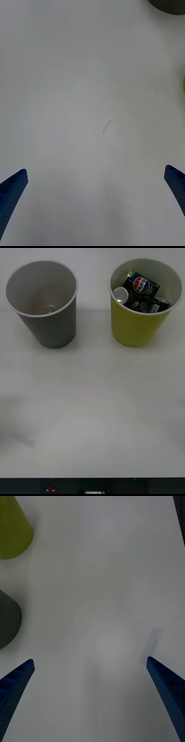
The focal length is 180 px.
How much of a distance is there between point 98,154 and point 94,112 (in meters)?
0.080

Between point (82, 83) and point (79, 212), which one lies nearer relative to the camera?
point (79, 212)

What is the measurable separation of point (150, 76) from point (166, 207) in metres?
0.260

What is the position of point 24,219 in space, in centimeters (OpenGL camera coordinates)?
(-10.8, -15.3, -29.1)

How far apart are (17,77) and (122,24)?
0.875 feet

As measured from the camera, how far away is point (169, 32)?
16.83 inches

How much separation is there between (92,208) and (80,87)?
0.223m

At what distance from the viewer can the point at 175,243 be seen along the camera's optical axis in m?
0.309

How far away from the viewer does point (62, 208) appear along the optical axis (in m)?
0.301

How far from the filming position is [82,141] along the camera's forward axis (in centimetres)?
33.4

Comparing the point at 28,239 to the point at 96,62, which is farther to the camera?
the point at 96,62

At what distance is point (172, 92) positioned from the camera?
38.6 centimetres

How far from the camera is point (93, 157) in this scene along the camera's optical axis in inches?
12.95

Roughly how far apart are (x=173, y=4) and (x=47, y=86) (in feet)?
1.153

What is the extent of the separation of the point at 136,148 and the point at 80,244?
0.187 m

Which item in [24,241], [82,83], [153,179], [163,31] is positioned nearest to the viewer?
[24,241]

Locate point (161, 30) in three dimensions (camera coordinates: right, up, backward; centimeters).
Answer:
(16.4, 22.1, -42.7)

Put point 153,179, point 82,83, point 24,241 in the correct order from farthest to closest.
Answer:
point 82,83
point 153,179
point 24,241

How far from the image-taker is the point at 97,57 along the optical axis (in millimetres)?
386

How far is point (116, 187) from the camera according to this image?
32.0 centimetres

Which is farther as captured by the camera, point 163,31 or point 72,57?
point 163,31

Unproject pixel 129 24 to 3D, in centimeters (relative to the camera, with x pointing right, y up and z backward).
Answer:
(8.6, 23.3, -42.2)

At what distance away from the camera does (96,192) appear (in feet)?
1.031
